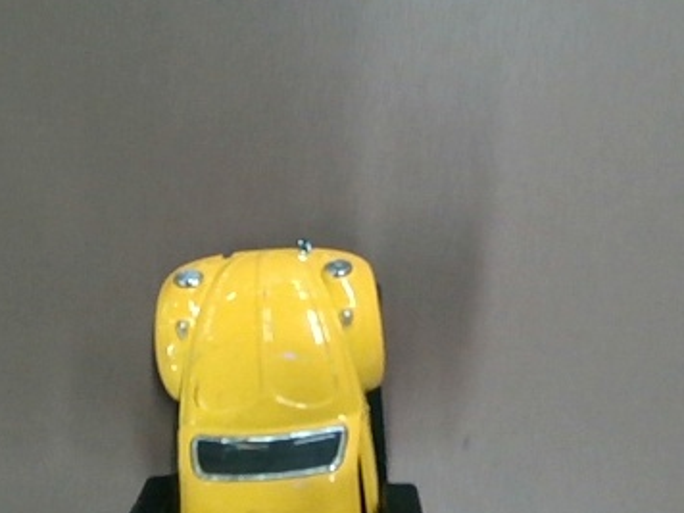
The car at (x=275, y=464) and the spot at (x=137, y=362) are 5.5 cm apart.
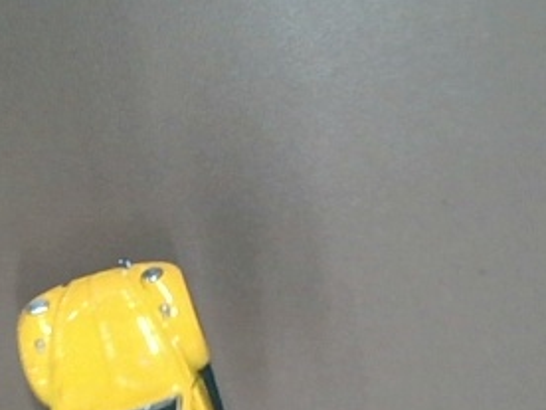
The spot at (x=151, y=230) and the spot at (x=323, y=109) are 5.9 cm apart.
